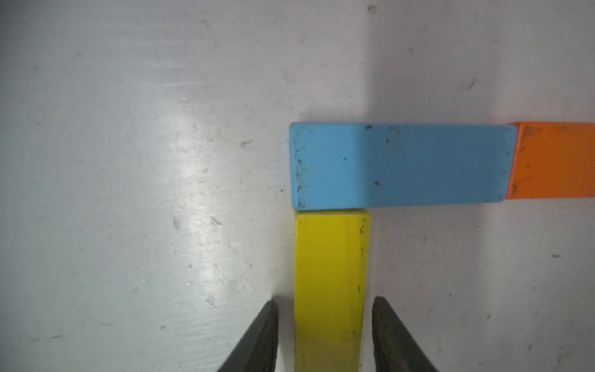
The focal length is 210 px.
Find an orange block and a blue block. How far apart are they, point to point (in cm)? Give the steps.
Orange block: at (554, 161), depth: about 8.3 cm
Blue block: at (399, 164), depth: about 7.6 cm
Difference across the image: about 6.4 cm
Depth difference = 8.3 - 7.6 = 0.7 cm
Total distance = sqrt(difference across the image^2 + depth difference^2) = sqrt(6.4^2 + 0.7^2) = 6.4 cm
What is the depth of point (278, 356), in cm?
9.9
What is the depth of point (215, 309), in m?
0.092
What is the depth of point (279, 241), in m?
0.090
